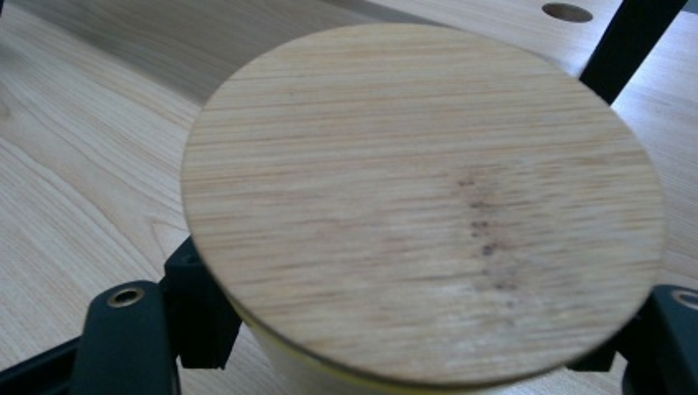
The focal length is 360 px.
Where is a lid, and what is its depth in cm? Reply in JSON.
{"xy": [420, 198], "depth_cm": 4.4}
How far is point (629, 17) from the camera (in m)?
0.14
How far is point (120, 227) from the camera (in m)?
0.17
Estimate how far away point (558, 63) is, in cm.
29.6
